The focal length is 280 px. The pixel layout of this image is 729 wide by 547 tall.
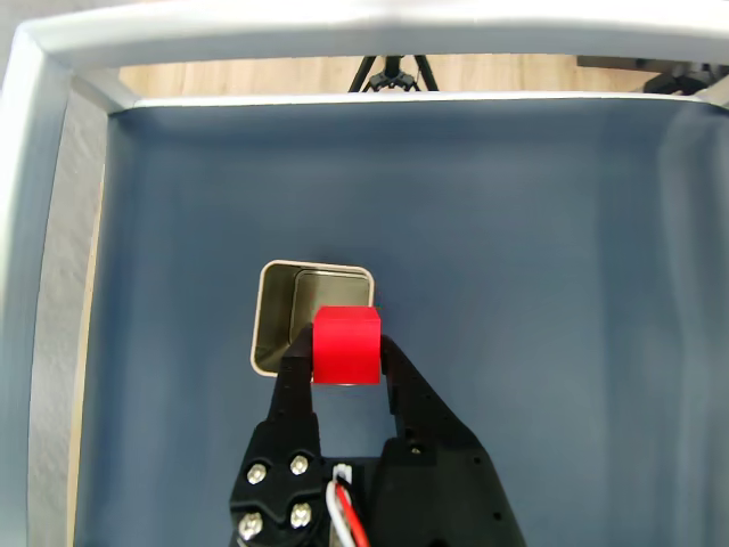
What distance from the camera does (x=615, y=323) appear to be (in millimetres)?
227

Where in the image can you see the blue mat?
(547, 286)

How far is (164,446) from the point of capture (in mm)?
241

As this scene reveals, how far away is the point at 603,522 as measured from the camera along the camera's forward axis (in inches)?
8.64

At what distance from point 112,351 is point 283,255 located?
6.79 inches

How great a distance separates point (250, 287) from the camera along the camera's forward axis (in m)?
0.24

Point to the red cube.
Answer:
(345,345)

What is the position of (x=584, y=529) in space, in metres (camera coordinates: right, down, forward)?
(0.183, 0.205, 0.220)

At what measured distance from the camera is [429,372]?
0.23 metres

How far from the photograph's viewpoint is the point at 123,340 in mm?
245

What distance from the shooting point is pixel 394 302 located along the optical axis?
0.24m

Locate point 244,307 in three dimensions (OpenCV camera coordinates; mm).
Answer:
(-97, 29, 242)

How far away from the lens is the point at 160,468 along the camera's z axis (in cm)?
24.1

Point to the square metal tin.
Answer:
[271,319]
